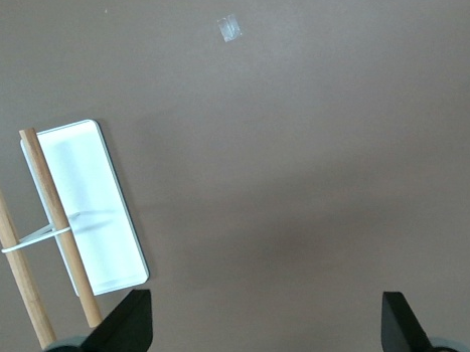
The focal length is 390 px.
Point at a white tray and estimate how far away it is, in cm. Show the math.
Location: (73, 147)
Edge pixels: (66, 126), (121, 288)
Apparent size = √((121 − 66)² + (288 − 126)²) = 171 px
Physical size ≈ 24.0 cm
Depth = focal length × physical size / apparent size = 390 × 24.0 / 171 = 54.7 cm
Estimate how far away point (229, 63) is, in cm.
51.6
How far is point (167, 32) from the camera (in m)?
0.510
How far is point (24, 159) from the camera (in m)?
0.530
